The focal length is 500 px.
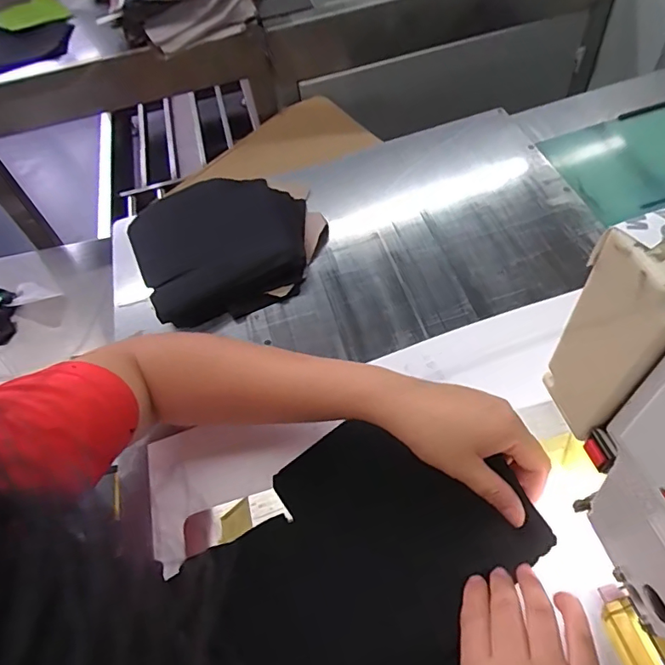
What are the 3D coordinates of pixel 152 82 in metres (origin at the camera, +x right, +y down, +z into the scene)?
(-0.308, -0.429, 0.855)

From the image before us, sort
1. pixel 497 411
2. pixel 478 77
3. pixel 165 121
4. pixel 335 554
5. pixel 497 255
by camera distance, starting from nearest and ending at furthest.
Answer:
pixel 497 411 → pixel 335 554 → pixel 497 255 → pixel 478 77 → pixel 165 121

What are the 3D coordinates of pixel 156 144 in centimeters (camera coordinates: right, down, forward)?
(-73.6, -78.6, 209.1)

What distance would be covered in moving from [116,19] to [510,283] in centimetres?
73.9

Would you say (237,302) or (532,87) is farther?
(532,87)

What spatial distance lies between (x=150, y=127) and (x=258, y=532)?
201.3cm

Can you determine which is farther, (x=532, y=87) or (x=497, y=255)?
(x=532, y=87)

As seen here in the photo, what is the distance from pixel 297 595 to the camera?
0.366 meters

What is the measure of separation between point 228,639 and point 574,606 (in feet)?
0.750

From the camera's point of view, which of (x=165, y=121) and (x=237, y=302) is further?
(x=165, y=121)

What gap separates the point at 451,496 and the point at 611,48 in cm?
97.4

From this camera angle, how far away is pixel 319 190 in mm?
587

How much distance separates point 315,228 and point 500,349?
0.231m

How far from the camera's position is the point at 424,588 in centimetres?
35.7

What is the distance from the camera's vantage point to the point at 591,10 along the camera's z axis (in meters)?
0.921

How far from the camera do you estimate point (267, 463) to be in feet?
1.344

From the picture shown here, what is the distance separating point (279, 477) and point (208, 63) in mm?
763

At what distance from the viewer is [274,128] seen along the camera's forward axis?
87.9 centimetres

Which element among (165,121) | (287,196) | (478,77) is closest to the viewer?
(287,196)

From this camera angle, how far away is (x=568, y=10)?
3.013 ft

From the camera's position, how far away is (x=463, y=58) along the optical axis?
3.114 ft

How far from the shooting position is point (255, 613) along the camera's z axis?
1.173ft

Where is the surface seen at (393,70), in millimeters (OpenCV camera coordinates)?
(113, -488, 928)
